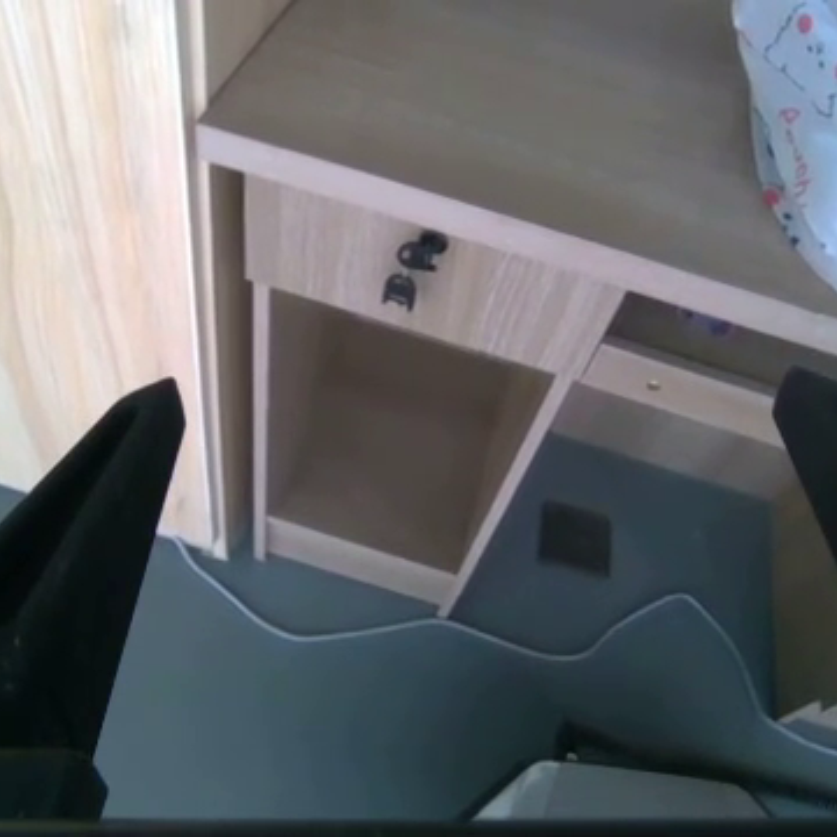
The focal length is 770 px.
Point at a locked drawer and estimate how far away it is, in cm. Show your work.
Position in the image: (514, 310)
Opposite edges: (247, 226), (600, 336)
Apparent span = √((600 - 247)² + (336 - 226)²) = 370 px
Actual span ≈ 28.5 cm
Depth = focal length · actual span / apparent span = 770 · 28.5 / 370 = 59.3 cm
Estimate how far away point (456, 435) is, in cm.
113.3
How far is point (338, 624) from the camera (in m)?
1.069
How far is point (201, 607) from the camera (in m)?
1.055
